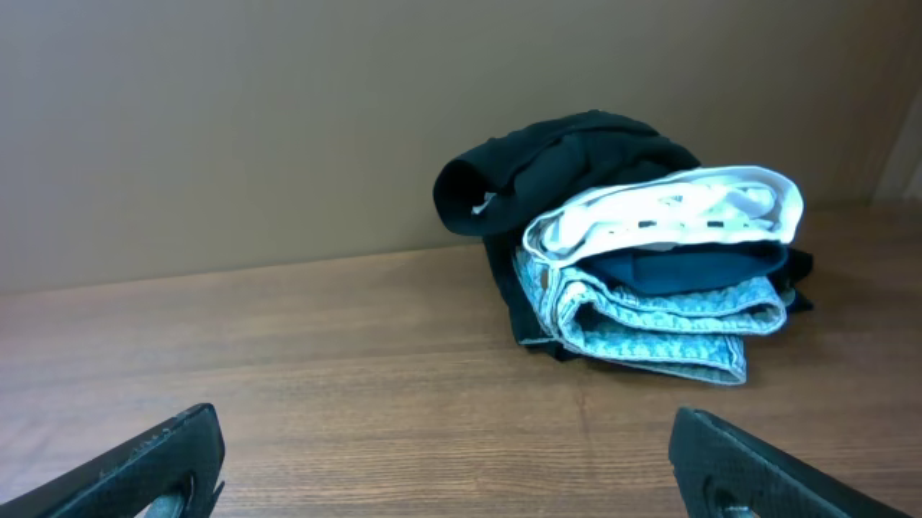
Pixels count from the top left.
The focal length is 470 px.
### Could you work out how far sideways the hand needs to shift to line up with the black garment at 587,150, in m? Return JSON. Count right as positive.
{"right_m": 0.107}

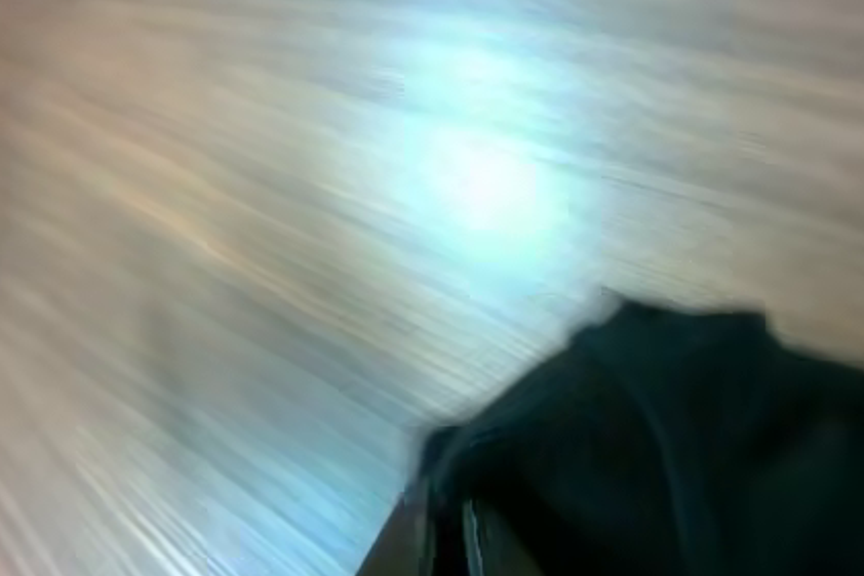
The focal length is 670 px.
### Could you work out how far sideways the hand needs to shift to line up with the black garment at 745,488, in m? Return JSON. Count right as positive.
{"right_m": 0.083}

